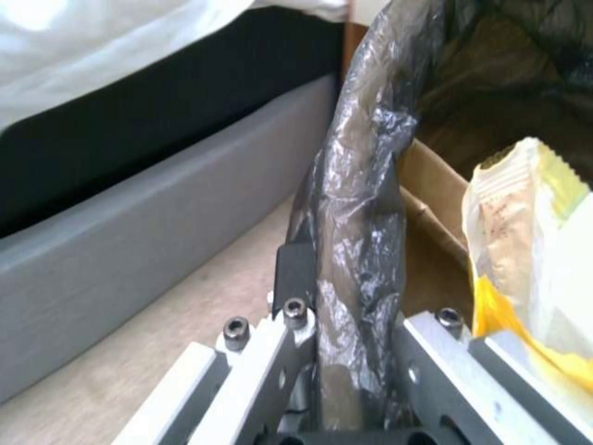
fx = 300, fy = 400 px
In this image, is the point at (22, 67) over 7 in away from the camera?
yes
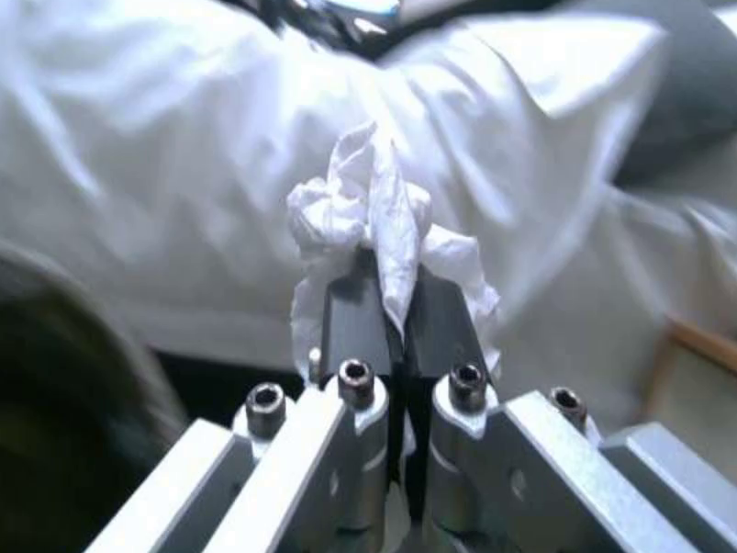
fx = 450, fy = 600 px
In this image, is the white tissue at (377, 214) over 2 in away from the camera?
yes
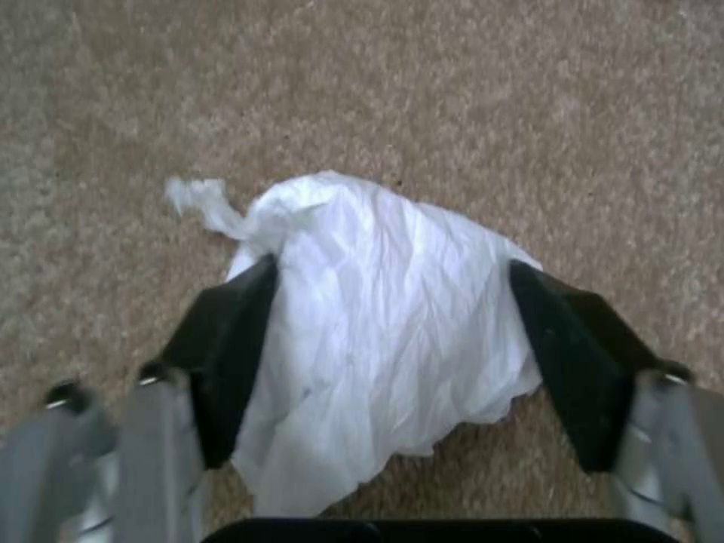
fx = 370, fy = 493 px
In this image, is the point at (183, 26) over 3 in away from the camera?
yes
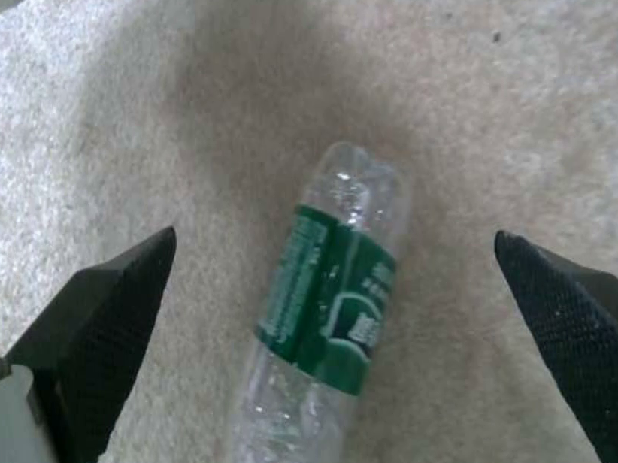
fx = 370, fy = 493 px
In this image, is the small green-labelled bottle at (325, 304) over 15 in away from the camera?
no
